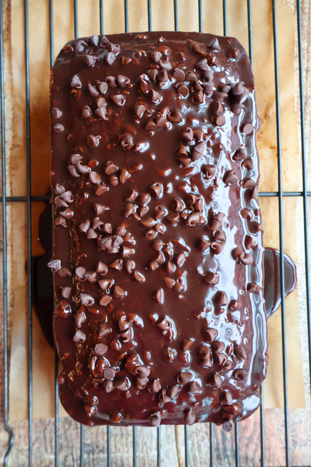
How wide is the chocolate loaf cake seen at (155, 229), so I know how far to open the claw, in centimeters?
approx. 11.5 cm
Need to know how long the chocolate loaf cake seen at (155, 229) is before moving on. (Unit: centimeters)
approx. 21.7 cm
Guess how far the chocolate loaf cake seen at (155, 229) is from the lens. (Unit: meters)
approx. 0.298 m
